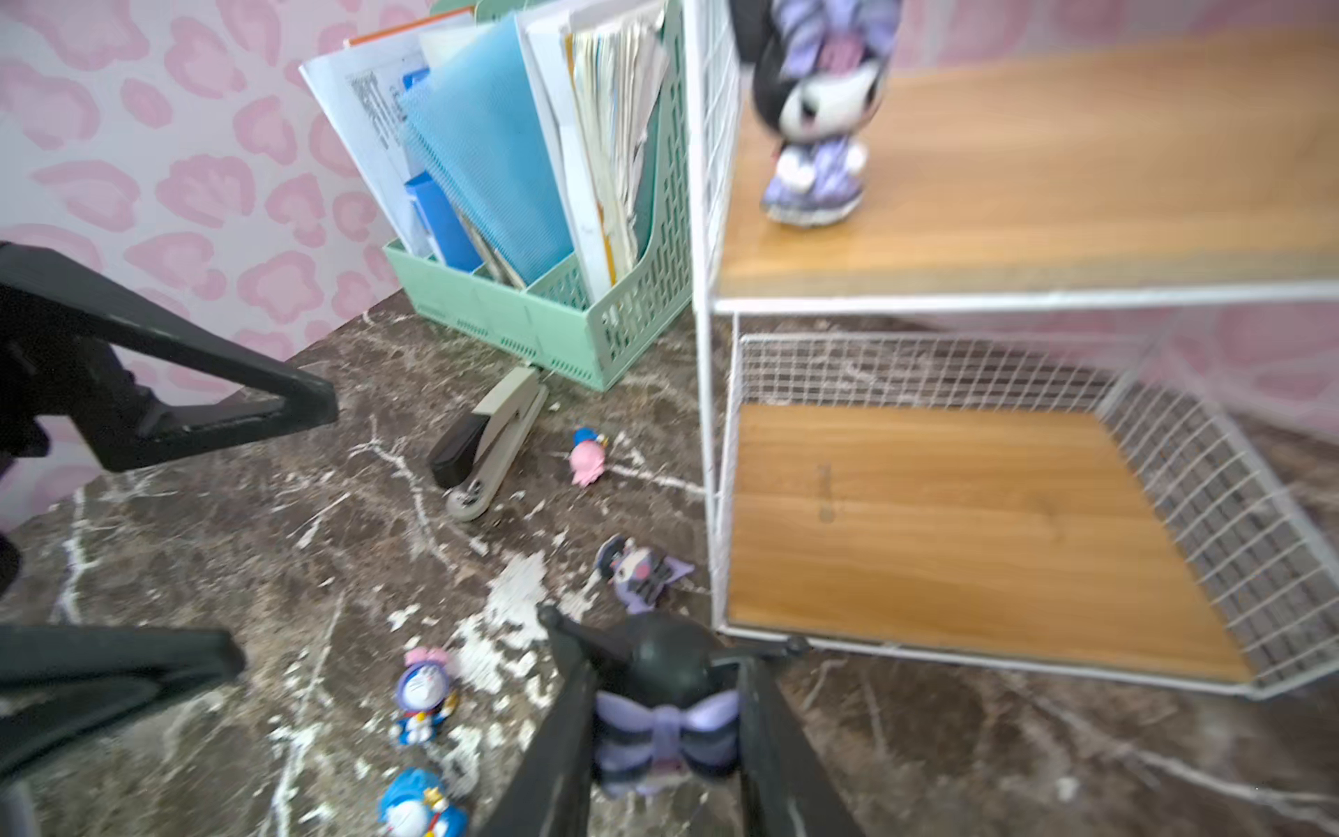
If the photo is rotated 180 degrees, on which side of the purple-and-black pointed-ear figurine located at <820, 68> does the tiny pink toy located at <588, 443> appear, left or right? Right
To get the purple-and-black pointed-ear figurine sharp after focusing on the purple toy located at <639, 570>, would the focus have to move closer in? Yes
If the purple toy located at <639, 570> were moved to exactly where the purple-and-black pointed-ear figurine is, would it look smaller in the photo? No
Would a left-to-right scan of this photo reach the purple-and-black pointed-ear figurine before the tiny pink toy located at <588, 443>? No
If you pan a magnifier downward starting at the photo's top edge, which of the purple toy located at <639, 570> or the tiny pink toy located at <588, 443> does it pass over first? The tiny pink toy
